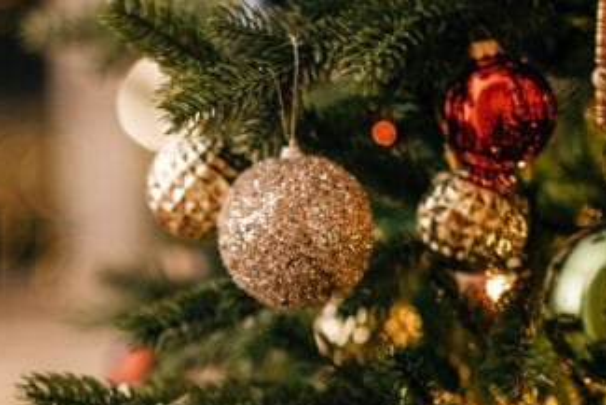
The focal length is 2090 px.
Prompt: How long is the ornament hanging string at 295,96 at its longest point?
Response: 5.9 centimetres.

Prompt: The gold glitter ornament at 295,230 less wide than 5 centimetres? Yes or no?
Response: No.

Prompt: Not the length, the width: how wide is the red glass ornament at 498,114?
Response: 5.7 centimetres.

